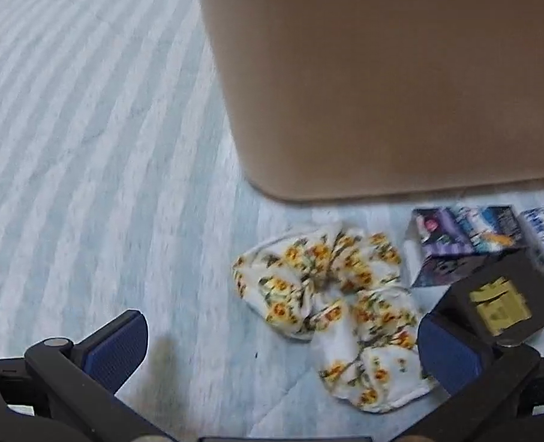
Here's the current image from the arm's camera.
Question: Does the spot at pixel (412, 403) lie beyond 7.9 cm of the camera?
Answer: Yep.

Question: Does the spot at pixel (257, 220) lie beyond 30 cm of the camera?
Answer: Nope.

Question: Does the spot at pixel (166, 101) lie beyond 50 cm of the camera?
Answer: Nope.

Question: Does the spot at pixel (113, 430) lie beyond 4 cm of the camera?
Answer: Yep.

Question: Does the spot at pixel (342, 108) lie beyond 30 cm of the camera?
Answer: Nope.

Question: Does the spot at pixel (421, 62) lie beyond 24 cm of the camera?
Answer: Nope.

